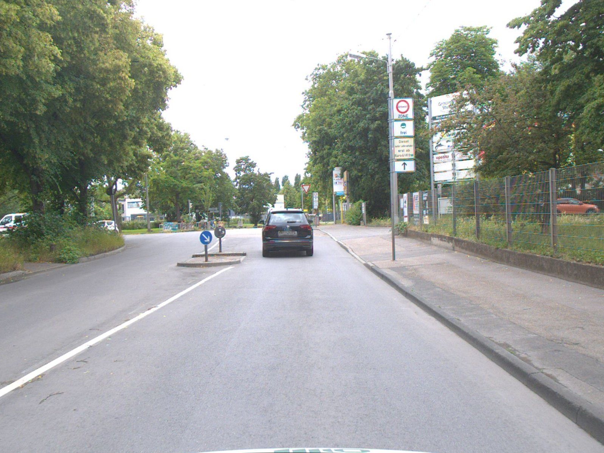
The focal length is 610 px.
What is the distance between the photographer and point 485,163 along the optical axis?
17.2 m

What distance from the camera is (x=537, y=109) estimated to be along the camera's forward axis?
14195 millimetres

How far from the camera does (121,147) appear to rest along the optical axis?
35189 mm

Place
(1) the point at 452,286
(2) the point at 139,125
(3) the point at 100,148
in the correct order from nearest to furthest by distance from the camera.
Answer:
(1) the point at 452,286, (2) the point at 139,125, (3) the point at 100,148

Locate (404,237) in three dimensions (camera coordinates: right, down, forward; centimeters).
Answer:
(443, 45, 2649)

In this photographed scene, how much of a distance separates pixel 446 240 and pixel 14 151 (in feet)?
53.4

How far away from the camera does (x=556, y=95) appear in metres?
14.2

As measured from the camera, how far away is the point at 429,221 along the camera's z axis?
23.1 m

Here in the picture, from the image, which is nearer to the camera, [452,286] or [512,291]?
[512,291]

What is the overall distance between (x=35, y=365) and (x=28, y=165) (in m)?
19.7

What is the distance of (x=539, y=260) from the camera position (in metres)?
12.5

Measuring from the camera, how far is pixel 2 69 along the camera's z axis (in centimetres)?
1407

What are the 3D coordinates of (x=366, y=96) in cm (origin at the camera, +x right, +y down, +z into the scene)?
(459, -881, 4341)

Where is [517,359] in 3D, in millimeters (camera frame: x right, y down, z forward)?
(2149, 1261, 6127)

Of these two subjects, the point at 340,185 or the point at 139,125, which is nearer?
the point at 139,125

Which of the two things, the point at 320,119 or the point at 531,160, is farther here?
the point at 320,119

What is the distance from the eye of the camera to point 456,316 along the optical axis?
28.7 ft

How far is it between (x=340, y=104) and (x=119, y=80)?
34711 mm

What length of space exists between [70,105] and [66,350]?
1602cm

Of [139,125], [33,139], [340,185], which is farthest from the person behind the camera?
[340,185]

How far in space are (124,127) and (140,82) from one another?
5024 mm

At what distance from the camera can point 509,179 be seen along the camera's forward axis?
1603 cm

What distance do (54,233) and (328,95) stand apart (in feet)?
135
